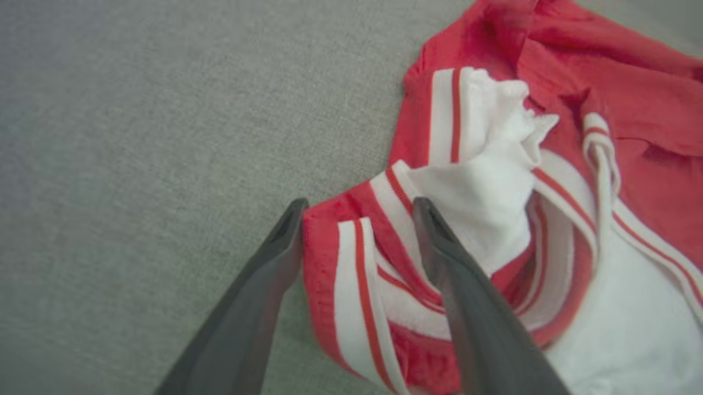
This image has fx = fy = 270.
The depth of the surface at (642, 60) is 0.167m.
Measured from the camera, the surface at (224, 220) is 0.126m away.
Looking through the camera, the surface at (142, 351) is about 0.110m away.
Between the surface at (252, 25) and the surface at (107, 223), the one lying at greater depth is the surface at (252, 25).
